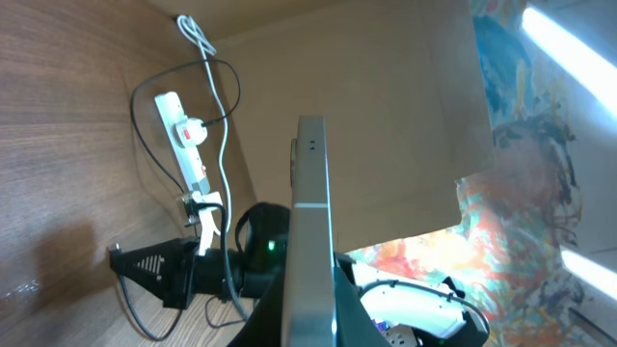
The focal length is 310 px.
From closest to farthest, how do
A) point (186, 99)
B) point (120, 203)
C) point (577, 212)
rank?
point (120, 203) → point (186, 99) → point (577, 212)

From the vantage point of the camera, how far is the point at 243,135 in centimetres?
101.6

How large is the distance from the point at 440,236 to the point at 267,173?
2051 millimetres

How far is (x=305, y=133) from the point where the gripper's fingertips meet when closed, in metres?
0.052

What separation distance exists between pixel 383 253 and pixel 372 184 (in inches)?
69.56

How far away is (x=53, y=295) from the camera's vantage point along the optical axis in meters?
0.296

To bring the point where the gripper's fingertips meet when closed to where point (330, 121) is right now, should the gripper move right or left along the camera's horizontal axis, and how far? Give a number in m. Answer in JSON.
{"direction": "right", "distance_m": 0.067}

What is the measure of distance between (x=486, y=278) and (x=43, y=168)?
304.7 cm

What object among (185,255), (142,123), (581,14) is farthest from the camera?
(581,14)

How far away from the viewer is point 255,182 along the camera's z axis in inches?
41.00

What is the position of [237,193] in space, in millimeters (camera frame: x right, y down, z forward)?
(-200, 53, 874)

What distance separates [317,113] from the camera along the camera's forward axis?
98.9cm

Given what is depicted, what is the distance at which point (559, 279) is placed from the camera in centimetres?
262.1

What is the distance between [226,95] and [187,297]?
778 mm

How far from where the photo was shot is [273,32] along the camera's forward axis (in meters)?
0.960

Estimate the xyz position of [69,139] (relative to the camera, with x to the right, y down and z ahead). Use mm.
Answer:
(-278, -41, 359)

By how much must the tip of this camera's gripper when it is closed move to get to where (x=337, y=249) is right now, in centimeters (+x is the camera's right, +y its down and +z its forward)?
(10.0, 22.5, 98.7)

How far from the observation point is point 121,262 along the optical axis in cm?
36.5

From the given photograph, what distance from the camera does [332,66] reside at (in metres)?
0.961

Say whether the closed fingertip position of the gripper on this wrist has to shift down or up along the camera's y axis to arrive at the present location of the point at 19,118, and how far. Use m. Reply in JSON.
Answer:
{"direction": "up", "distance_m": 0.089}

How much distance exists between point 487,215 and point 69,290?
2785 millimetres

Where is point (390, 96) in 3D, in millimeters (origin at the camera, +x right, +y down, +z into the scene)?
(252, -239, 964)

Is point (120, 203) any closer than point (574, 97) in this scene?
Yes

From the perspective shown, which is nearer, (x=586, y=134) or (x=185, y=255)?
(x=185, y=255)

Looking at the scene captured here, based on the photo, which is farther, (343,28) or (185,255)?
(343,28)

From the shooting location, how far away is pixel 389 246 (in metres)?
2.624

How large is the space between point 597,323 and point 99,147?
3.723 m
